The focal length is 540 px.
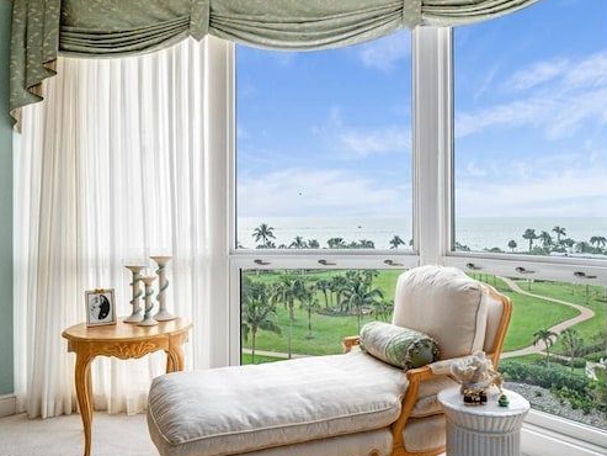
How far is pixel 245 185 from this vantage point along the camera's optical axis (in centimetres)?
342

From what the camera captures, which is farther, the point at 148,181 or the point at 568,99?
the point at 148,181

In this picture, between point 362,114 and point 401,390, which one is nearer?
point 401,390

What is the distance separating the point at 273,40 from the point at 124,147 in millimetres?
1119

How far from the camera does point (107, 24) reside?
3.25 m

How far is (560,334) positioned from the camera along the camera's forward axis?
8.67ft

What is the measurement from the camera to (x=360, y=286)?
10.8 feet

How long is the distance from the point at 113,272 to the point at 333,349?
1.42 metres

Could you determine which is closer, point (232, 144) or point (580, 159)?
point (580, 159)

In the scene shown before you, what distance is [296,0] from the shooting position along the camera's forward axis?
3.09 metres

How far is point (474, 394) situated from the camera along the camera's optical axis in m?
2.04

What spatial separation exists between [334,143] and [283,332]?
1.21 metres

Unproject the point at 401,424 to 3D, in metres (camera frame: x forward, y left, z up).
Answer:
(2.17, -0.39, -0.78)

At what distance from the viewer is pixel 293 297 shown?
11.0 ft

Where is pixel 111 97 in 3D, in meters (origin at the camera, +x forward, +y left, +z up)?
(3.35, 1.18, 0.80)

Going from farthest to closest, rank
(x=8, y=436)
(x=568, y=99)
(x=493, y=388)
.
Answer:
(x=8, y=436)
(x=568, y=99)
(x=493, y=388)

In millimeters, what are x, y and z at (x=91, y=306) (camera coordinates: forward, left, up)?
(2941, 1124, -414)

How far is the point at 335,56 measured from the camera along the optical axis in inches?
129

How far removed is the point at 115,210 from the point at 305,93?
4.49ft

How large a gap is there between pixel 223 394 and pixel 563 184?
185 centimetres

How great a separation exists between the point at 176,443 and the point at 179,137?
1.94 m

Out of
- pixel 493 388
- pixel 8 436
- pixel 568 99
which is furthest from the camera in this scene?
pixel 8 436

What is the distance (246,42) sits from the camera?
315 cm
